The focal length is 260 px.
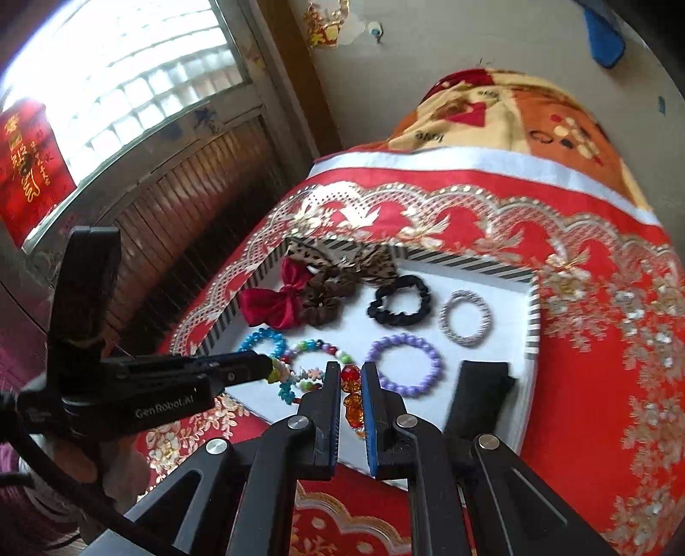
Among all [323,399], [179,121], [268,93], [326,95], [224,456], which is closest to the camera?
[224,456]

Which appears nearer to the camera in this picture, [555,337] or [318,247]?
[555,337]

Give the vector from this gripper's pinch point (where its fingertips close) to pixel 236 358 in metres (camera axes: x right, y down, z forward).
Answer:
(-0.077, 0.002, 0.043)

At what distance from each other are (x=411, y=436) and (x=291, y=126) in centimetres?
80.6

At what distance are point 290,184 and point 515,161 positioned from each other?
1.961 feet

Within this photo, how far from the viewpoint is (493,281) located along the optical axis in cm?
25.6

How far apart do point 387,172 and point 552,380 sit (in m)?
0.393

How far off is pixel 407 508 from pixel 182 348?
361 millimetres

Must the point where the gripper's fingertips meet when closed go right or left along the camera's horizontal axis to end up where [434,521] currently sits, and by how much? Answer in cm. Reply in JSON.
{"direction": "right", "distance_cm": 1.8}

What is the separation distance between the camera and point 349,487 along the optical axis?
0.181 metres

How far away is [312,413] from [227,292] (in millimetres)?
357

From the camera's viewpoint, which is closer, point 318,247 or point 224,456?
point 224,456

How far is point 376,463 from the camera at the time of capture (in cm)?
6.6

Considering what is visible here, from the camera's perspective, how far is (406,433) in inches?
2.87

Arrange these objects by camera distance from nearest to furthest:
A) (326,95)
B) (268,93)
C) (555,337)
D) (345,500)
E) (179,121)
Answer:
(345,500) < (555,337) < (179,121) < (268,93) < (326,95)

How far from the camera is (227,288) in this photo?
400 millimetres

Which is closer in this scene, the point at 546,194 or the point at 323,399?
the point at 323,399

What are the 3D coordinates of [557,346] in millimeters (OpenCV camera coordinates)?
(213, 43, 199)

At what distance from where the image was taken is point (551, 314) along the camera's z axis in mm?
221

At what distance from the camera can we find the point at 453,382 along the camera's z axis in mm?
214

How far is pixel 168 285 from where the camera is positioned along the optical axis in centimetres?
46.7

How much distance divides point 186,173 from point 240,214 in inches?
7.12

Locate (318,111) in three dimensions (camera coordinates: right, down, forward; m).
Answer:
(-0.080, -0.587, 0.651)

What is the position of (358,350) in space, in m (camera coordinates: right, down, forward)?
(0.014, 0.047, 0.262)

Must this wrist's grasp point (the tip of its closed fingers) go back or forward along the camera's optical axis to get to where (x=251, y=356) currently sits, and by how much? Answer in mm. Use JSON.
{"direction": "forward", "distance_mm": 53}

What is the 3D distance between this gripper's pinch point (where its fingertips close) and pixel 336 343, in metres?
0.146

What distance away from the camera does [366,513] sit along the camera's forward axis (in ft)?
0.534
